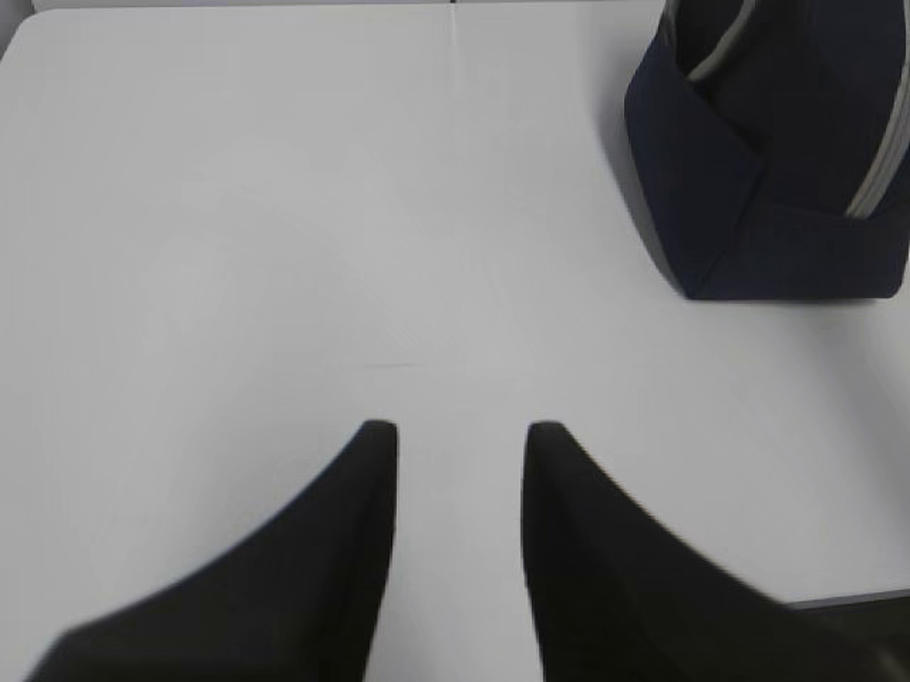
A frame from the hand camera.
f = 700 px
The axial distance from the jaws to the bag at (769, 105) is 29 cm.
In this camera frame, the fingers aim at the bag at (769, 105) once they move up.
With respect to the gripper tips, the lateral displacement of the bag at (769, 105) is 17 cm right.
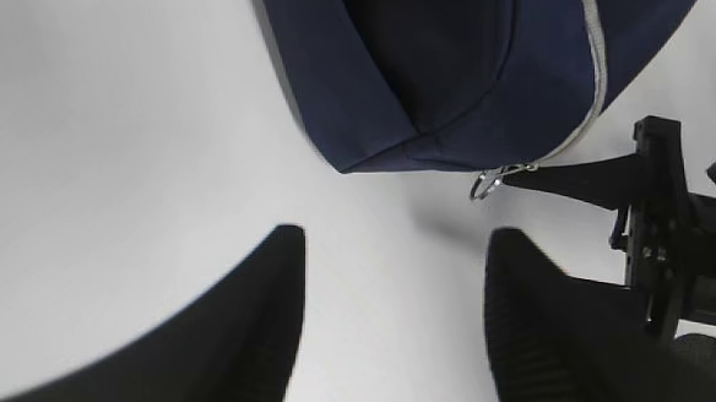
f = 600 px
The axial distance from the jaws to the bag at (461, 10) is 10 cm.
In this camera frame, the fingers aim at the bag once they move up.
With respect to the gripper tips, the lateral displacement of the bag is 2 cm right.
